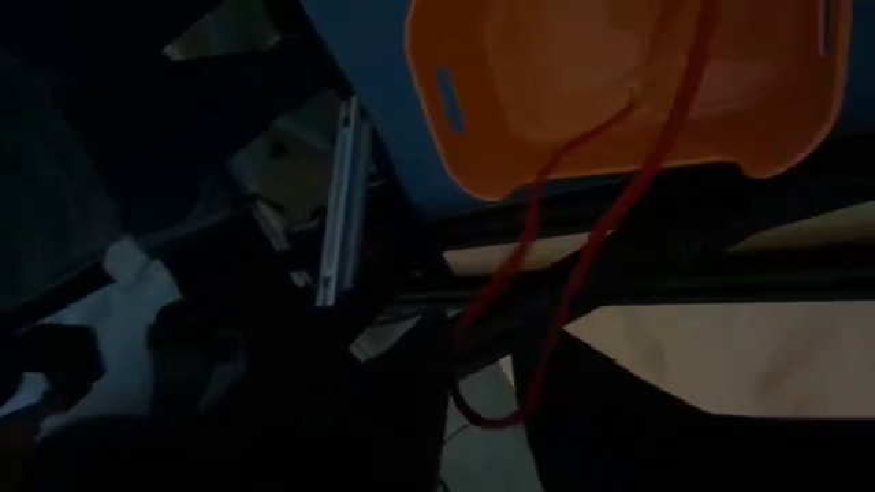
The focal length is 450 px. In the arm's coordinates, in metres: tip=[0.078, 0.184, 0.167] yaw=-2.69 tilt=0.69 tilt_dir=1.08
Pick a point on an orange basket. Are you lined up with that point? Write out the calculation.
Orange basket: pixel (529, 67)
Where the gripper would land if it went straight down: (652, 96)
Error right in the picture ≈ -0.062 m
Error up in the picture ≈ 0.001 m
Picture right, in the arm's axes = (cos(yaw), sin(yaw)) = (cos(-2.69), sin(-2.69)) = (-0.900, -0.436)
Picture up, in the arm's axes = (-sin(yaw), cos(yaw)) = (0.436, -0.900)
Move = error right · picture right + error up · picture up = -0.062 · (-0.900, -0.436) + 0.001 · (0.436, -0.900) = (0.056, 0.026) m
New position = tip + move = (0.078, 0.184) + (0.056, 0.026) = (0.134, 0.210) m
Distance to move = √(0.056² + 0.026²) = 0.062 m
Lined up (within 0.02 m)? 0.062 ≥ 0.02, so no
